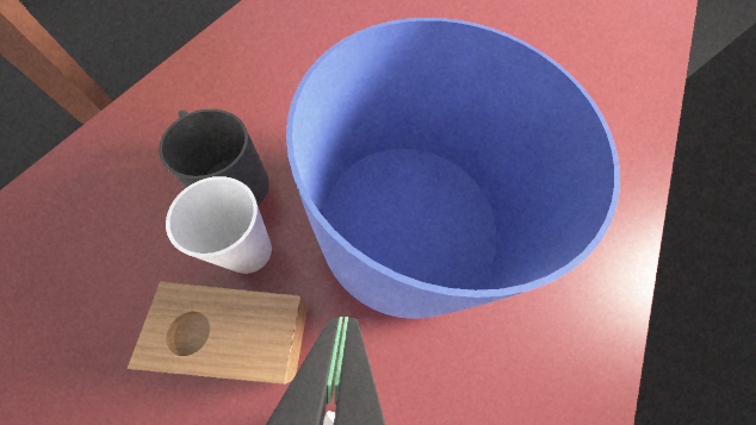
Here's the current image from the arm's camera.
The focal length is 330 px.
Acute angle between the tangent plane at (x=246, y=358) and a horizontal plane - 0°
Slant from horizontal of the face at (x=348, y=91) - 89°
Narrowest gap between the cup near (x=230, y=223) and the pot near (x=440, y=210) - 4.1 centimeters
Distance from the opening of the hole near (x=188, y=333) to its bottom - 1.4 centimeters
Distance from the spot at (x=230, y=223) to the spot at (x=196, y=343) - 11.8 centimeters
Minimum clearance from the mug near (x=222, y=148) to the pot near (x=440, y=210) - 6.7 centimeters
